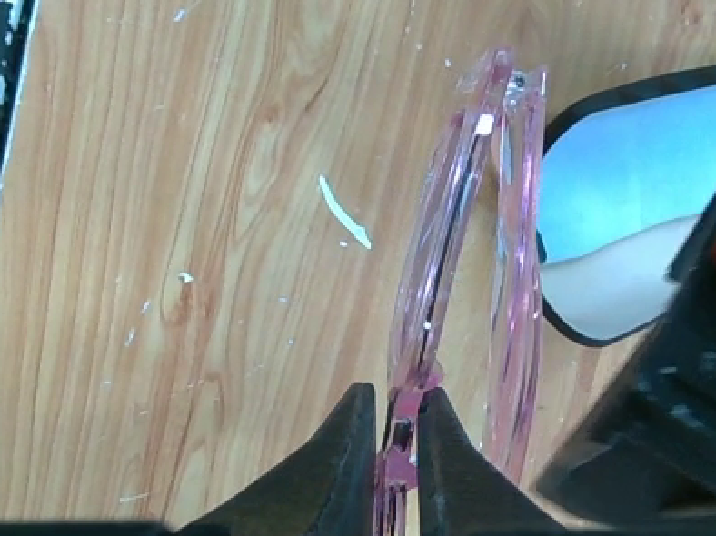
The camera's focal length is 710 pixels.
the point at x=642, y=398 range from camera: 4 inches.
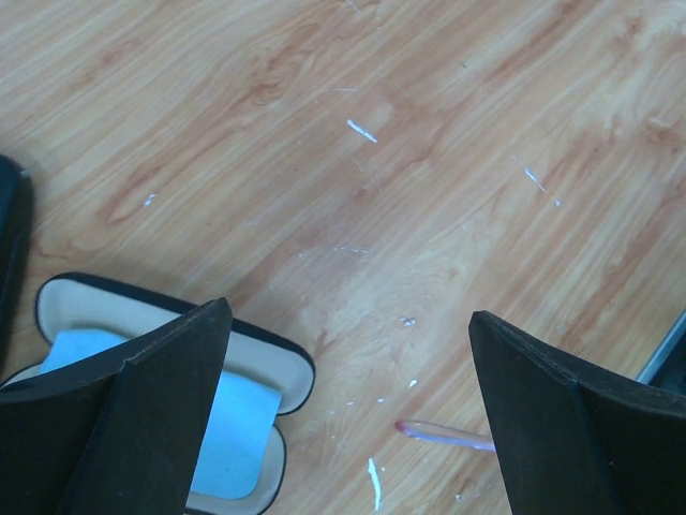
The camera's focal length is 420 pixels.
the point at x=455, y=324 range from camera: 12 inches.
